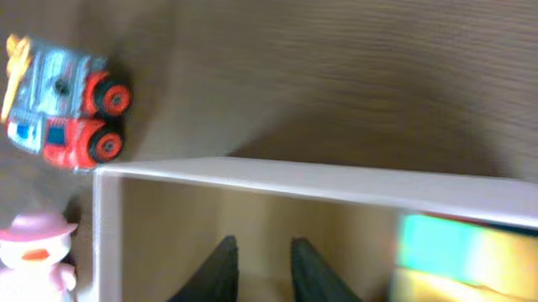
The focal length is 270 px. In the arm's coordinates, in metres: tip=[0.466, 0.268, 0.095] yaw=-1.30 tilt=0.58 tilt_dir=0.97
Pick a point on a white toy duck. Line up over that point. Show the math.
White toy duck: pixel (38, 279)
Going straight down, the gripper lands at: (323, 201)
Error right in the image ≈ -0.279 m
Error up in the image ≈ -0.098 m
Image right, in the arm's axes = (cos(yaw), sin(yaw)) = (cos(-1.30), sin(-1.30)) = (0.267, -0.964)
Image up, in the arm's axes = (-sin(yaw), cos(yaw)) = (0.964, 0.267)
Move = error right · image right + error up · image up = -0.279 · (0.267, -0.964) + (-0.098) · (0.964, 0.267) = (-0.169, 0.243) m
Target = tip + move = (0.466, 0.268) + (-0.169, 0.243) = (0.297, 0.511) m
Distance to move = √((-0.169)² + 0.243²) = 0.296 m
Already lined up (within 0.02 m)? 0.296 ≥ 0.02, so no
